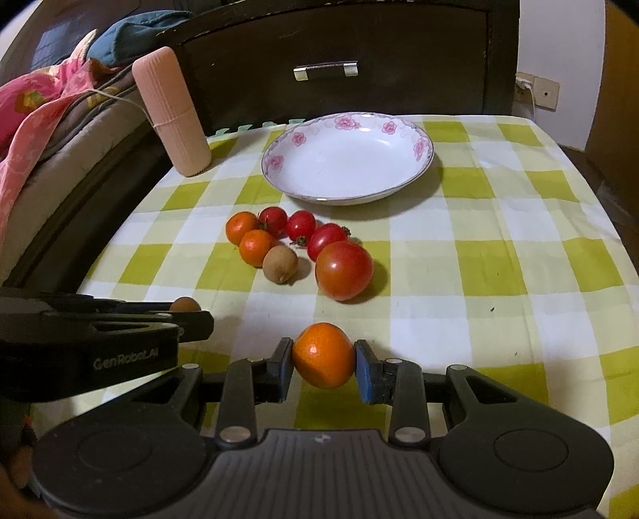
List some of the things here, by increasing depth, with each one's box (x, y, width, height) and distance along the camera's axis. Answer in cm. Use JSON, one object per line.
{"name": "red tomato", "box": [315, 240, 59, 61], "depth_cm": 19.6}
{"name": "brown round fruit", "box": [262, 245, 36, 39], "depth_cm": 22.5}
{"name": "red tomato", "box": [307, 223, 43, 38], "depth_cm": 23.0}
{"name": "red cherry tomato", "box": [286, 210, 30, 37], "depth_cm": 24.9}
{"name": "pink cylindrical bottle", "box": [132, 47, 79, 130], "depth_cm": 25.2}
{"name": "red tomato", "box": [258, 206, 30, 32], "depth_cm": 25.7}
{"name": "white floral plate", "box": [261, 112, 173, 93], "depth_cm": 32.3}

